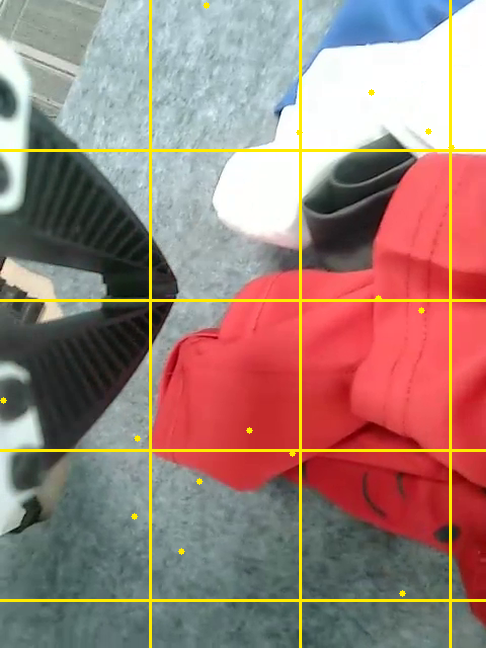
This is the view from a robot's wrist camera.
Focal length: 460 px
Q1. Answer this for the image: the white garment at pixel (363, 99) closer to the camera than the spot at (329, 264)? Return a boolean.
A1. true

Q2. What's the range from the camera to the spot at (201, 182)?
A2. 8.7 inches

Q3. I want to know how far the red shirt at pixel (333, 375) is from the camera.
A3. 6.2 inches

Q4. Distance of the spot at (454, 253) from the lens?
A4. 5.1 inches

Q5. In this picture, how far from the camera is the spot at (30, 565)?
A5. 9.3 inches

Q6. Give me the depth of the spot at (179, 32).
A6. 8.9 inches

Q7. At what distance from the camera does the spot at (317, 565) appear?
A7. 7.9 inches

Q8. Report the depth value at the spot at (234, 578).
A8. 8.4 inches

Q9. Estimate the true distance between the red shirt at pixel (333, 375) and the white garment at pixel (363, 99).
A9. 3.7 inches

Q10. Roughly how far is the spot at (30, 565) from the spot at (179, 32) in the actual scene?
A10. 11.0 inches

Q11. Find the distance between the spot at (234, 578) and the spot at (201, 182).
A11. 7.4 inches

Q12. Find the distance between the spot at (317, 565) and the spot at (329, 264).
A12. 5.2 inches

